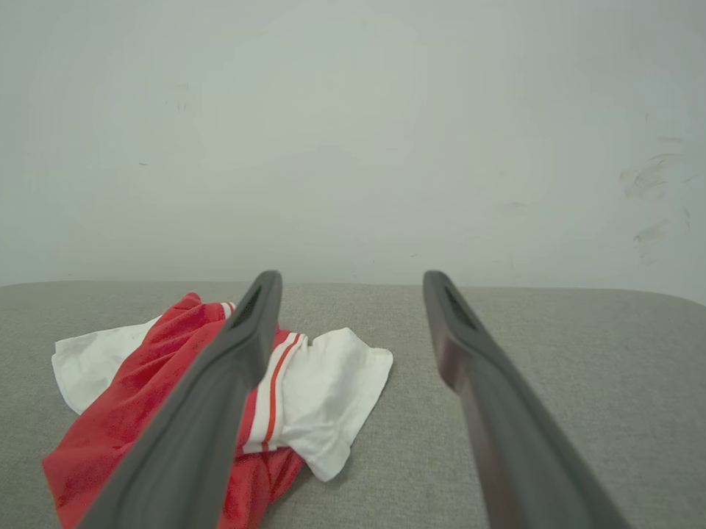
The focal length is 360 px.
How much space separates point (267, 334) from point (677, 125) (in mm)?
669

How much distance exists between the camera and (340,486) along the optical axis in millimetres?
227

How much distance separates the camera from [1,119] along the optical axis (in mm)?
654

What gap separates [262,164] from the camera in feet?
2.010

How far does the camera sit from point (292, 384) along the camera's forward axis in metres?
0.274

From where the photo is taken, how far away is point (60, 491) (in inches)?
7.29

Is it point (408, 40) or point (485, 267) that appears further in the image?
point (485, 267)

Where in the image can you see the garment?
(123, 411)

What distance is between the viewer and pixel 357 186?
1.980 ft

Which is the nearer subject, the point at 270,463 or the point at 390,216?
the point at 270,463

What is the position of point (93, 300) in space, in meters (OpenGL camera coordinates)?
(-0.364, -0.051, -0.492)

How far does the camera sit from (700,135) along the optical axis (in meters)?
0.497

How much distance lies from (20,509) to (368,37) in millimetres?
622

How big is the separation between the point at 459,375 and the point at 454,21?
0.561 m

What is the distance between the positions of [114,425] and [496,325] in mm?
343

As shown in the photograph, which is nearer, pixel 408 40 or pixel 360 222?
pixel 408 40

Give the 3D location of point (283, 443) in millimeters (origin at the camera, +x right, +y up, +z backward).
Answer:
(-42, -109, -217)

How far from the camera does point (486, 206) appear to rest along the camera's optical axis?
0.586 m
